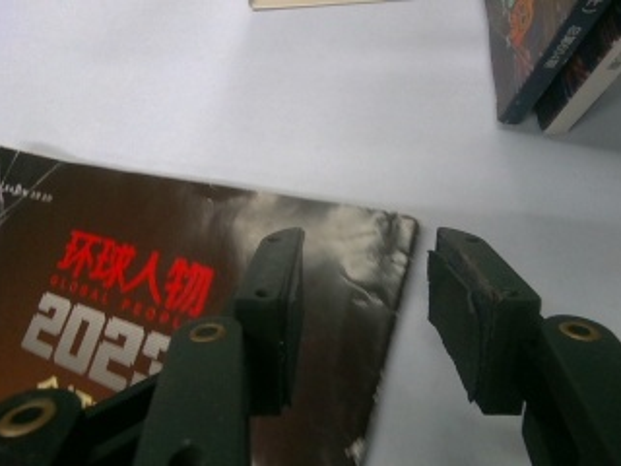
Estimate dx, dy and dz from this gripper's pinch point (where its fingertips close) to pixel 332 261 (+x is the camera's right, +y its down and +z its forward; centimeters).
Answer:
(-0.7, 0.1, 2.8)

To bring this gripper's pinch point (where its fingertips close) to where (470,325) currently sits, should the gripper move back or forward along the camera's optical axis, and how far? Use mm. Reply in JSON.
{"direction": "back", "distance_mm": 36}

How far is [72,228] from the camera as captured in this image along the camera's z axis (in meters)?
0.185

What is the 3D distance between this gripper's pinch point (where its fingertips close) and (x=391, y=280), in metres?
0.022

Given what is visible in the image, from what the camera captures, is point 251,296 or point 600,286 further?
point 600,286

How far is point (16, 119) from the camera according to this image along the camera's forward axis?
0.772 feet

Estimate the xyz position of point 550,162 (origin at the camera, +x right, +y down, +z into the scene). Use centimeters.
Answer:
(7.2, -2.1, 12.2)

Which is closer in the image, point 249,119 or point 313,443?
point 313,443

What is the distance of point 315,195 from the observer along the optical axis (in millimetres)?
150

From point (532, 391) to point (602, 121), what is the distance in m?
0.094

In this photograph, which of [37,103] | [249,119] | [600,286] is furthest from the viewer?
[37,103]

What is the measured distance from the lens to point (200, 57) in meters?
0.196

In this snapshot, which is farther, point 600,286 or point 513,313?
point 600,286

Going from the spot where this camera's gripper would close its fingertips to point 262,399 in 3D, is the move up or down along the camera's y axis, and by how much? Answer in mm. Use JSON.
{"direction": "down", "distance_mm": 21}

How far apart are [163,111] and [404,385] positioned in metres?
0.154

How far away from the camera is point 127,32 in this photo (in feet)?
0.735

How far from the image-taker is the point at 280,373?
7.5 centimetres

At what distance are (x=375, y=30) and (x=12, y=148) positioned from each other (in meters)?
0.190

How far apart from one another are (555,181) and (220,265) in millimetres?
112

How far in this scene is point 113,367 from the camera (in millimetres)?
155

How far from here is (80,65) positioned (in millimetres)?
230

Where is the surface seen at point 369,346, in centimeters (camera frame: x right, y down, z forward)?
(1.8, 3.4, 12.6)

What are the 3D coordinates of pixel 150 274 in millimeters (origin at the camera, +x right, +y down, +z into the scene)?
(-60, 16, 161)

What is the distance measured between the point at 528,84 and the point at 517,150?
2.3 centimetres

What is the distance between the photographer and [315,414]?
12.6 centimetres

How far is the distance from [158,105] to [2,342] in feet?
0.394

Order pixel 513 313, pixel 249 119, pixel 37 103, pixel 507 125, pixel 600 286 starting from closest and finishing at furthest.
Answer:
pixel 513 313, pixel 600 286, pixel 507 125, pixel 249 119, pixel 37 103
